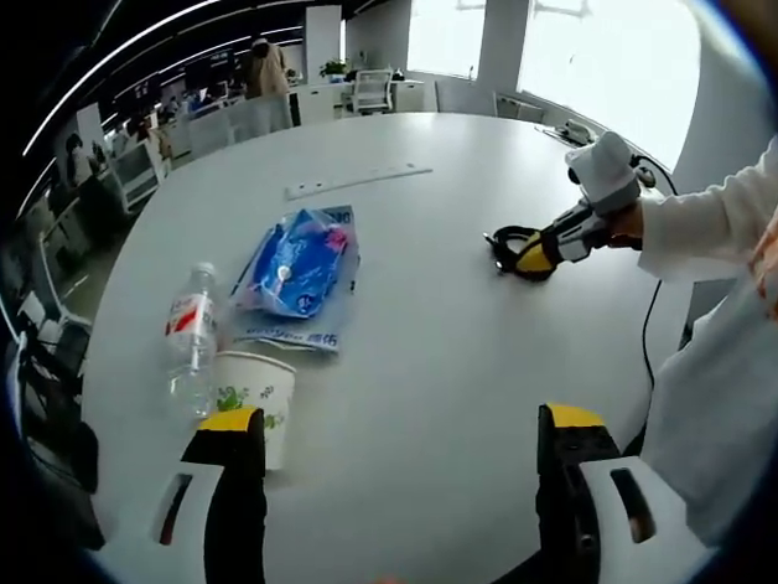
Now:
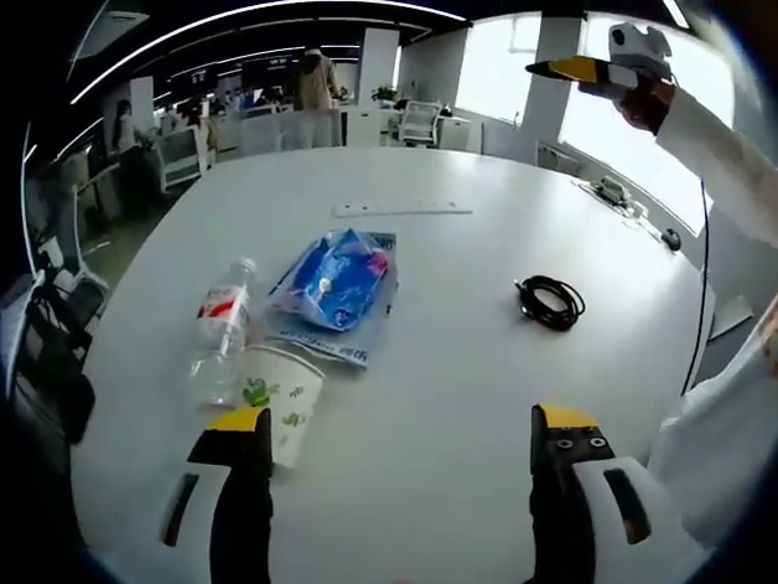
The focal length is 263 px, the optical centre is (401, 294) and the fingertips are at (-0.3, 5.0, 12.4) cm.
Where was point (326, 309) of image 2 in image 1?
[287, 298]
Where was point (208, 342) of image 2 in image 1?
[181, 357]
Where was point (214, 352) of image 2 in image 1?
[187, 367]
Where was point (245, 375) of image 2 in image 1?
[217, 385]
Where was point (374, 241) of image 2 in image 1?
[329, 217]
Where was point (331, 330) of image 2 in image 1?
[296, 318]
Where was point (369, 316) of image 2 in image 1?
[333, 297]
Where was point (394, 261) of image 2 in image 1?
[354, 233]
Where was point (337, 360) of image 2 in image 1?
[307, 348]
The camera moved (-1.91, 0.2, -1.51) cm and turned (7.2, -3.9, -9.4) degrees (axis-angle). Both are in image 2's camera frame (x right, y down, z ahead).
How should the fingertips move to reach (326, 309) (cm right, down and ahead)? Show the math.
Same point in image 1: (287, 298)
Lens distortion: too large to triangulate
Depth ≈ 26.4 cm
Right of the camera ≈ -7.8 cm
Down from the camera ≈ 1.5 cm
Offset = (right, down, depth) - fingertips = (-7.8, 1.5, 26.4) - (-0.3, 5.0, 12.4) = (-7.5, -3.5, 14.0) cm
Between the fingers? no
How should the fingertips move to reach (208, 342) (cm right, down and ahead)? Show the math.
Same point in image 1: (181, 357)
Lens distortion: too large to triangulate
Depth ≈ 18.9 cm
Right of the camera ≈ -17.6 cm
Down from the camera ≈ 4.4 cm
Offset = (right, down, depth) - fingertips = (-17.6, 4.4, 18.9) - (-0.3, 5.0, 12.4) = (-17.3, -0.6, 6.5) cm
Between the fingers? no
